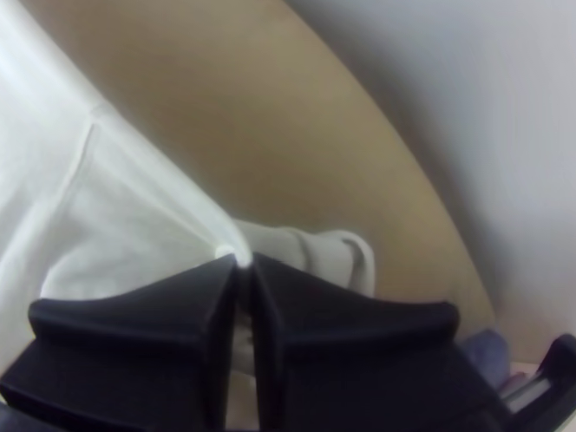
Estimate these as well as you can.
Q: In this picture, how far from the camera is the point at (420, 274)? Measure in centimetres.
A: 22.1 cm
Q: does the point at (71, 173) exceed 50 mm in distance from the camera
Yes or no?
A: yes
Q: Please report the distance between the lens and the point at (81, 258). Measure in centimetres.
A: 12.6 cm
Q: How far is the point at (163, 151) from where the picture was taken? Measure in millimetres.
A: 152 mm
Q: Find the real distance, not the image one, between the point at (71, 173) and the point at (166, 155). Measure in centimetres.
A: 5.5 cm
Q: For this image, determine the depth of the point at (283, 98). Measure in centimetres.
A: 18.7 cm
